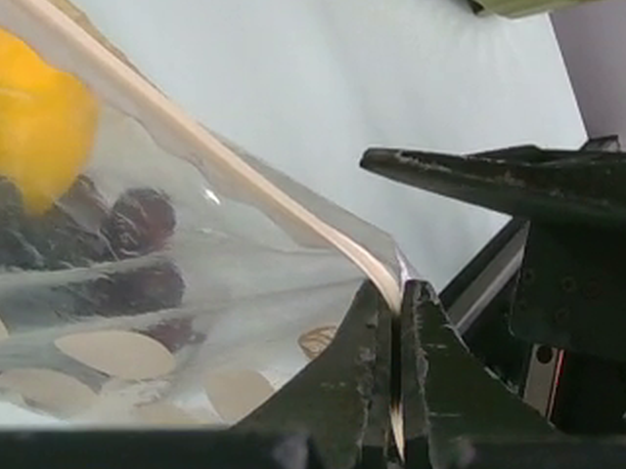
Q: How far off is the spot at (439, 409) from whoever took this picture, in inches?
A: 3.3 in
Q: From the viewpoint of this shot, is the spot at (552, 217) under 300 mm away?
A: yes
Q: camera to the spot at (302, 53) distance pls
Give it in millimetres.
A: 476 mm
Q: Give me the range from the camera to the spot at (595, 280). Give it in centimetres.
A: 20.1 cm
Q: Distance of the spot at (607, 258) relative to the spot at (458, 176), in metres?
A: 0.048 m
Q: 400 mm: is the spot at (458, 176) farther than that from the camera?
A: no
